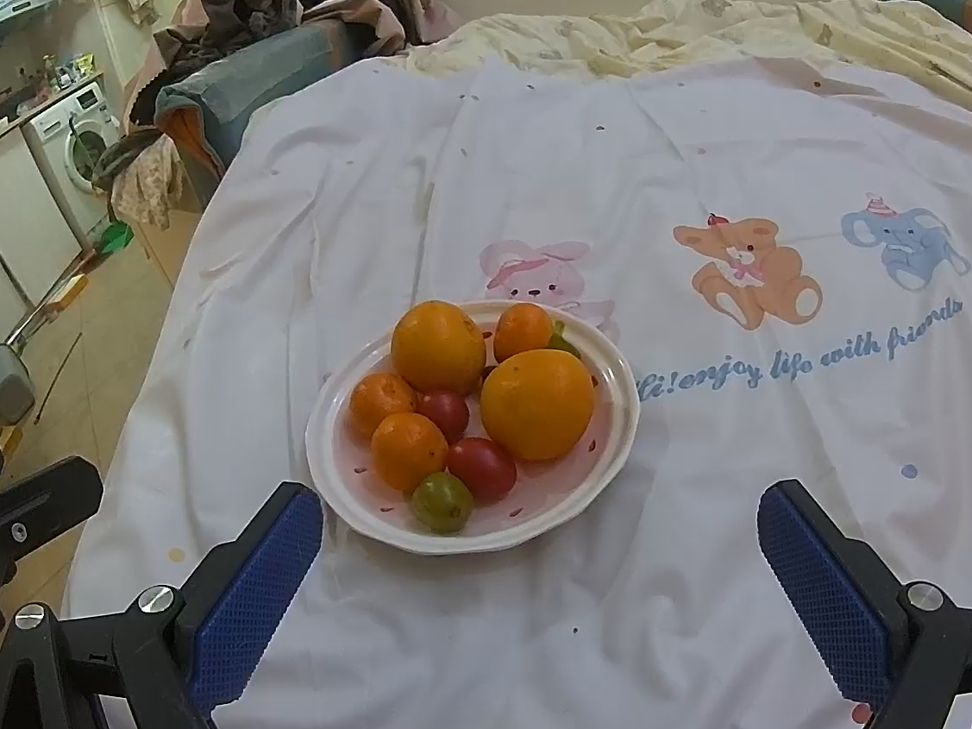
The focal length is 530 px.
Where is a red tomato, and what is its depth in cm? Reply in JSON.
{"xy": [481, 463], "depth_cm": 27.2}
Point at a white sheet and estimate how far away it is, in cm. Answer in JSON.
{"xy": [625, 674], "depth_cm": 19.4}
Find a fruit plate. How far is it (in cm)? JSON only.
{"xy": [548, 494], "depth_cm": 27.4}
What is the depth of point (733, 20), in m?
0.957
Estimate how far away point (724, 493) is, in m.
0.252
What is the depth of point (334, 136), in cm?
60.8
